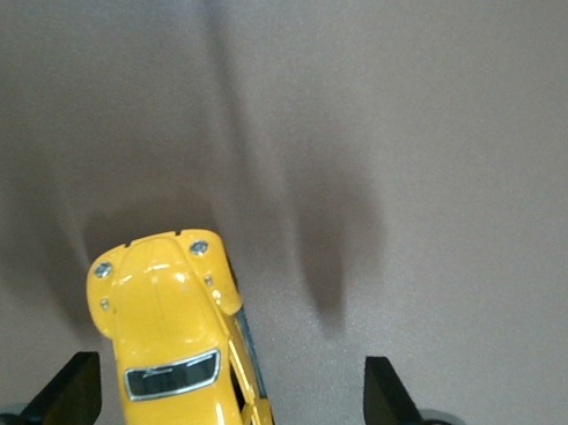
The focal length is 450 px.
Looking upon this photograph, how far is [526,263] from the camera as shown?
0.578 feet

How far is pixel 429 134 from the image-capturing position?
16.1 centimetres

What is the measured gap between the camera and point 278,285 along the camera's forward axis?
16.8cm

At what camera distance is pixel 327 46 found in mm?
150

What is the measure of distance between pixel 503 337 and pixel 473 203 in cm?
5.8

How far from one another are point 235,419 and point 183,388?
0.02m

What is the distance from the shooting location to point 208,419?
131 mm

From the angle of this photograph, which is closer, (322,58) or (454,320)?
(322,58)

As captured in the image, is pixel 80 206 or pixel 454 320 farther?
pixel 454 320

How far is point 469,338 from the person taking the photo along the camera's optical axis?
0.18 meters

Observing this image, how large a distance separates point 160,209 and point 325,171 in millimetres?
60

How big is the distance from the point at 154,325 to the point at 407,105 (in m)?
0.11

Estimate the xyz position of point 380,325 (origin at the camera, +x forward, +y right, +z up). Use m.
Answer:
(0.176, 0.037, -0.044)

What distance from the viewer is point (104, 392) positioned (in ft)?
0.56

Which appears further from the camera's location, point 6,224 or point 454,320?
point 454,320

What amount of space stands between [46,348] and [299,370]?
3.80 inches

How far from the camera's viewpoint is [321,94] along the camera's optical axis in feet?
0.50

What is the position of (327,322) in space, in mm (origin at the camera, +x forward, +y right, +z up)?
(173, 17, -42)

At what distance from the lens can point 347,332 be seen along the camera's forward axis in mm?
175

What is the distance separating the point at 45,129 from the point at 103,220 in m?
0.04

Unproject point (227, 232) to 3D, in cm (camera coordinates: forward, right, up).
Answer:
(16.1, -2.1, -0.7)
